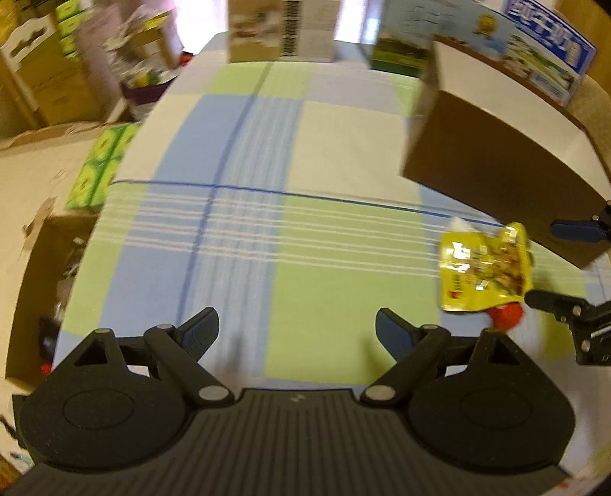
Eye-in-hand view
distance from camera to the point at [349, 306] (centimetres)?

22.7 cm

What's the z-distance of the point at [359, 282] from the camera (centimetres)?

23.8 cm

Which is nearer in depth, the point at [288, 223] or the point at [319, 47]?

the point at [288, 223]

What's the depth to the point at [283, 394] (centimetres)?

6.0 cm

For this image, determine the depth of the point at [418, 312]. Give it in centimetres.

22.7 cm

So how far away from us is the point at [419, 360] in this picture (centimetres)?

7.4 cm

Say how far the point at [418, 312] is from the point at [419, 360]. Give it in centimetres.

17.0 cm

